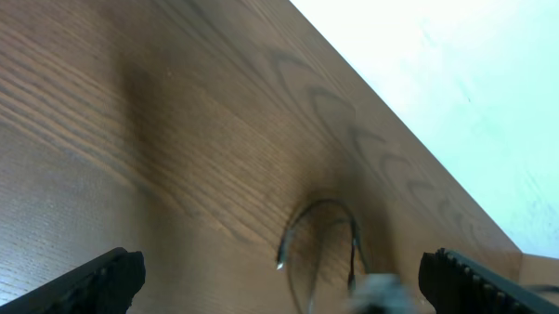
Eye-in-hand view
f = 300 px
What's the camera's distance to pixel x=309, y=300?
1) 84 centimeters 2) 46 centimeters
2
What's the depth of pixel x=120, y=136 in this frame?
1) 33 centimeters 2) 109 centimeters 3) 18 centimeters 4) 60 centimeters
1
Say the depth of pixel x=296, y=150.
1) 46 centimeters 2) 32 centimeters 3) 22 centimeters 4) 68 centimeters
1
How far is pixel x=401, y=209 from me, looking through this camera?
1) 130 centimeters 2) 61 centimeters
2
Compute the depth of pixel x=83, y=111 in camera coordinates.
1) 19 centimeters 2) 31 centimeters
2
